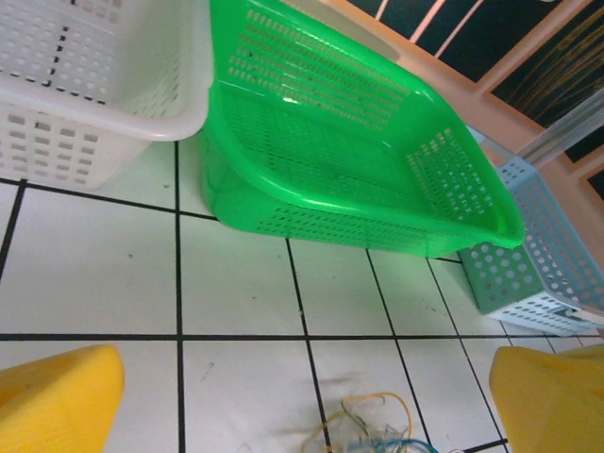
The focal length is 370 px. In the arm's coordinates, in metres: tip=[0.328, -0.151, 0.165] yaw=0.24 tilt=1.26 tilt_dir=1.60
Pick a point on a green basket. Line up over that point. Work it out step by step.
Green basket: at (332, 146)
Where the gripper would land: below the picture
Offset right in the picture ≈ 0.130 m
Offset up in the picture ≈ 0.348 m
Picture right, in the arm's axes = (cos(yaw), sin(yaw)) = (cos(0.24), sin(0.24)) = (0.971, 0.238)
Picture up, in the arm's axes = (-sin(yaw), cos(yaw)) = (-0.238, 0.971)
Move = offset right × picture right + offset up × picture up = 0.130 × (0.971, 0.238) + 0.348 × (-0.238, 0.971) = (0.043, 0.369) m
Target = tip + move = (0.328, -0.151) + (0.043, 0.369) = (0.371, 0.218) m
Length of the move = √(0.043² + 0.369²) = 0.371 m
Already lined up (within 0.02 m)? 0.371 ≥ 0.02, so no
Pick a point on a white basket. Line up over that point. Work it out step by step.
White basket: at (106, 77)
Where the gripper would land: below the picture
Offset right in the picture ≈ -0.112 m
Offset up in the picture ≈ 0.273 m
Picture right, in the arm's axes = (cos(yaw), sin(yaw)) = (cos(0.24), sin(0.24)) = (0.971, 0.238)
Picture up, in the arm's axes = (-sin(yaw), cos(yaw)) = (-0.238, 0.971)
Move = offset right × picture right + offset up × picture up = -0.112 × (0.971, 0.238) + 0.273 × (-0.238, 0.971) = (-0.174, 0.238) m
Target = tip + move = (0.328, -0.151) + (-0.174, 0.238) = (0.154, 0.087) m
Length of the move = √((-0.174)² + 0.238²) = 0.295 m
Already lined up (within 0.02 m)? 0.295 ≥ 0.02, so no
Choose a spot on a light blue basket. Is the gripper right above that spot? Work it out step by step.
Light blue basket: at (544, 285)
Where the gripper would land: below the picture
Offset right in the picture ≈ 0.339 m
Offset up in the picture ≈ 0.178 m
Picture right, in the arm's axes = (cos(yaw), sin(yaw)) = (cos(0.24), sin(0.24)) = (0.971, 0.238)
Picture up, in the arm's axes = (-sin(yaw), cos(yaw)) = (-0.238, 0.971)
Move = offset right × picture right + offset up × picture up = 0.339 × (0.971, 0.238) + 0.178 × (-0.238, 0.971) = (0.287, 0.254) m
Target = tip + move = (0.328, -0.151) + (0.287, 0.254) = (0.615, 0.103) m
Length of the move = √(0.287² + 0.254²) = 0.383 m
Lined up (within 0.02 m)? 0.383 ≥ 0.02, so no
